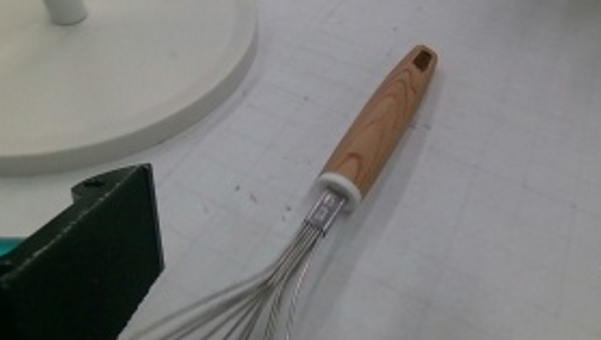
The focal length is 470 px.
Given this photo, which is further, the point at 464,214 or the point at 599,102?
the point at 599,102

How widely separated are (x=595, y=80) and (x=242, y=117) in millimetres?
215

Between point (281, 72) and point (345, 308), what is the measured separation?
0.14 meters

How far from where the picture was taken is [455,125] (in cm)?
24.2

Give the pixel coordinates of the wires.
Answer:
(268, 298)

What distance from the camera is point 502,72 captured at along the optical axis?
27.3cm

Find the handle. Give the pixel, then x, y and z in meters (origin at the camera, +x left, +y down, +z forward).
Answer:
(380, 123), at (-0.037, -0.021, 0.212)

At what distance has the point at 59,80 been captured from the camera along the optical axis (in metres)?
0.23

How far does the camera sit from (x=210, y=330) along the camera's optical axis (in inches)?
6.74

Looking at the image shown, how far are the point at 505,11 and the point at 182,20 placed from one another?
217 millimetres

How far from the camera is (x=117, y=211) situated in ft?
0.27

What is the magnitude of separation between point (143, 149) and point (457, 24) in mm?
213

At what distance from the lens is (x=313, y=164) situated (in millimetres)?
221

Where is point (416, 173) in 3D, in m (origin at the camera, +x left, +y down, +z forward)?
(-0.056, 0.001, 0.220)

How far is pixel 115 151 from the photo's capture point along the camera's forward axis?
21.6cm

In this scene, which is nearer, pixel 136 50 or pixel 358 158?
pixel 358 158

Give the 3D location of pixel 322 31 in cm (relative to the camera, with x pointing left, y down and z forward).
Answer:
(-1.4, -8.7, 28.9)

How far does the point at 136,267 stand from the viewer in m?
0.09

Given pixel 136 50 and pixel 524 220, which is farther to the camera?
pixel 136 50
